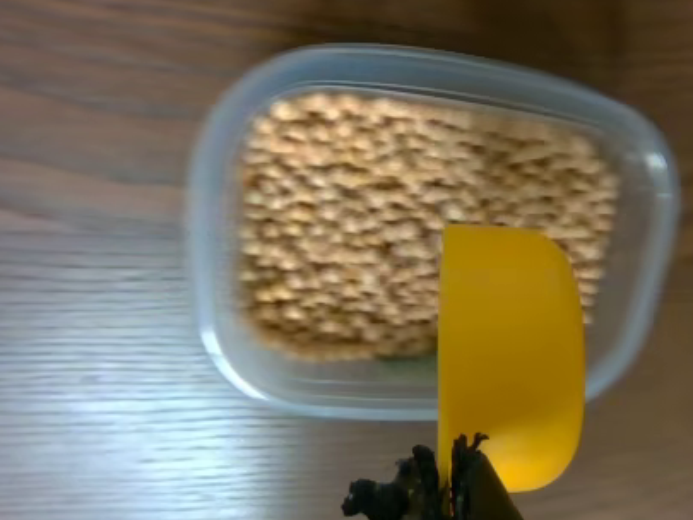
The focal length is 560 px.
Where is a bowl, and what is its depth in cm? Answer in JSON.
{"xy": [368, 389], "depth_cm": 20.0}
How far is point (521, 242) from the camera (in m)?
0.127
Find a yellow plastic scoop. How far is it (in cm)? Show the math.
Position in the image: (512, 377)
Endpoints: (438, 357), (584, 357)
Size in pixels = 584 − 438 = 146 px
Physical size ≈ 3.2 cm
Depth = focal length × physical size ÷ size in pixels = 560 × 3.2 ÷ 146 = 12.3 cm
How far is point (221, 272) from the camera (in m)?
0.173
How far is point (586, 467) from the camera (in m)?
0.326
